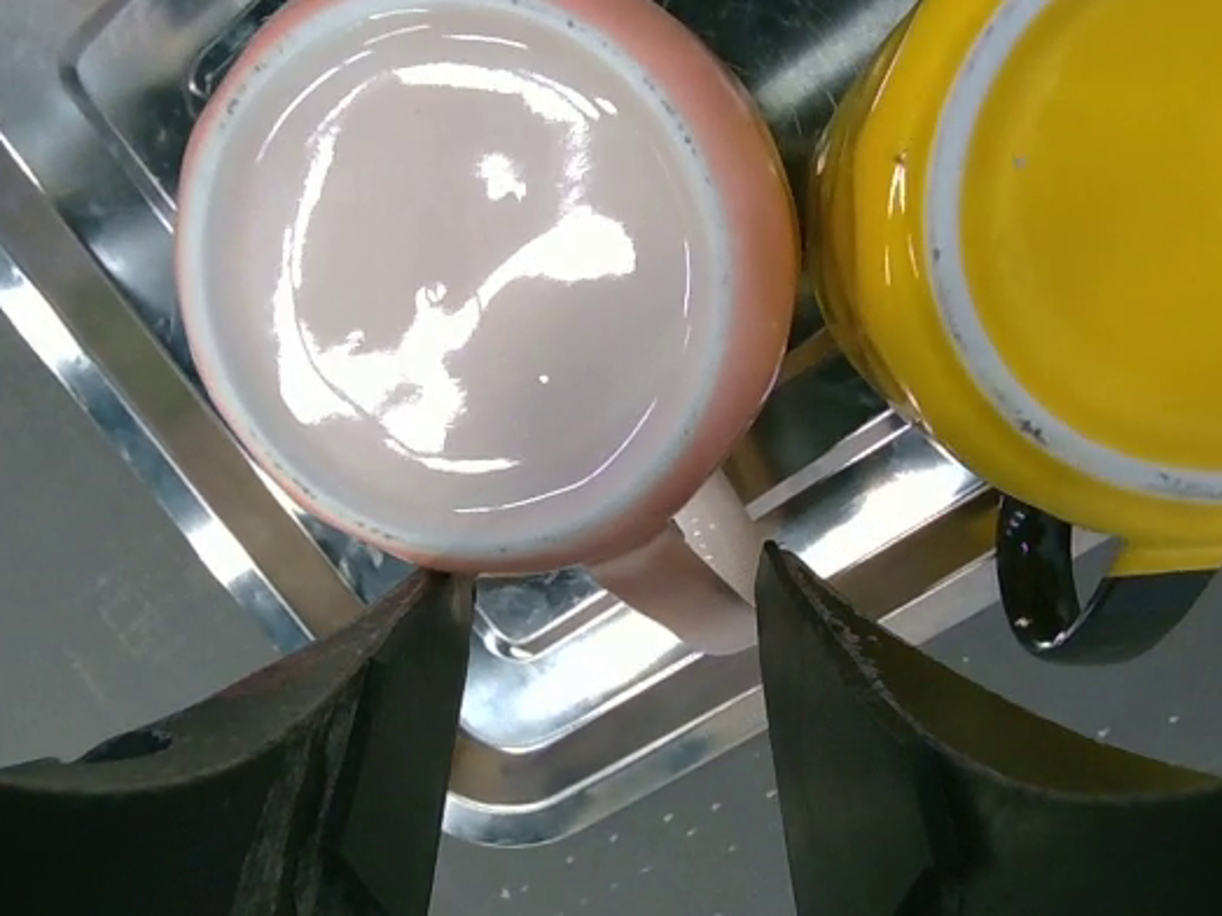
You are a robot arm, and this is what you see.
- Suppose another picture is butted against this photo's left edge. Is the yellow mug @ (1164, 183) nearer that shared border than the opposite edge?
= no
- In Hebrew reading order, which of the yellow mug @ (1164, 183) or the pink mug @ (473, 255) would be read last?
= the pink mug
